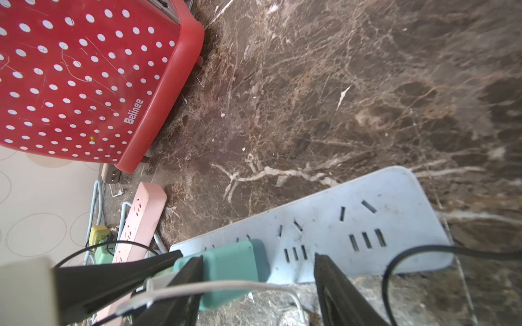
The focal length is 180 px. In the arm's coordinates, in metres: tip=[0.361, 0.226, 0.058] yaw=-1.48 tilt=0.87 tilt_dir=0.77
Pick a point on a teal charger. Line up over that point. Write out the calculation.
Teal charger: pixel (232, 265)
Going straight down, the gripper lands at: (301, 245)
Error right in the picture ≈ -0.021 m
Error up in the picture ≈ -0.003 m
Picture right, in the arm's axes = (cos(yaw), sin(yaw)) = (cos(-1.48), sin(-1.48)) = (0.091, -0.996)
Picture up, in the arm's axes = (-sin(yaw), cos(yaw)) = (0.996, 0.091)
Move = error right × picture right + error up × picture up = -0.021 × (0.091, -0.996) + (-0.003) × (0.996, 0.091) = (-0.005, 0.021) m
New position = tip + move = (0.361, 0.226) + (-0.005, 0.021) = (0.356, 0.247) m
Length of the move = √((-0.005)² + 0.021²) = 0.022 m
Lined up already (within 0.02 m)? 0.022 ≥ 0.02, so no
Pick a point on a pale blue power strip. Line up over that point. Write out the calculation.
Pale blue power strip: pixel (367, 219)
Going straight down, the gripper lands at: (301, 245)
Error right in the picture ≈ 0.043 m
Error up in the picture ≈ 0.021 m
Picture right, in the arm's axes = (cos(yaw), sin(yaw)) = (cos(-1.48), sin(-1.48)) = (0.091, -0.996)
Picture up, in the arm's axes = (-sin(yaw), cos(yaw)) = (0.996, 0.091)
Move = error right × picture right + error up × picture up = 0.043 × (0.091, -0.996) + 0.021 × (0.996, 0.091) = (0.025, -0.041) m
New position = tip + move = (0.361, 0.226) + (0.025, -0.041) = (0.386, 0.185) m
Length of the move = √(0.025² + (-0.041)²) = 0.048 m
Lined up already (within 0.02 m)? 0.048 ≥ 0.02, so no
